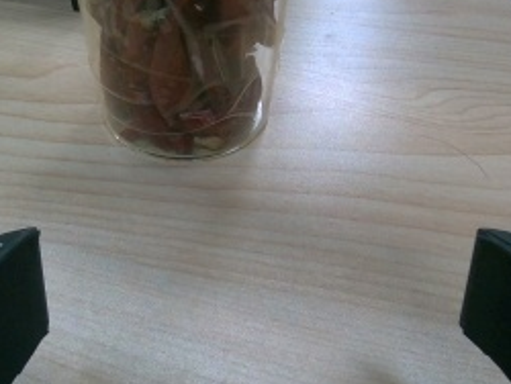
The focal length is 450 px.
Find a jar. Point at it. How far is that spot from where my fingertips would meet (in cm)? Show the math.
Where the fingertips would meet: at (250, 240), depth ≈ 11.2 cm
Jar: at (182, 25), depth ≈ 11.8 cm
Ahead = object depth - fingertip depth = 11.8 - 11.2 = 0.6 cm
Right of the fingertips ≈ -1.8 cm
Down from the fingertips ≈ -5.7 cm
Total distance = sqrt(ahead^2 + right^2 + down^2) = sqrt(0.6^2 + (-1.8)^2 + (-5.7)^2) = 6.0 cm
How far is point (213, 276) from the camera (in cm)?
12.7
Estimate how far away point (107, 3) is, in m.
0.121
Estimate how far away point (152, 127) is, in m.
0.145
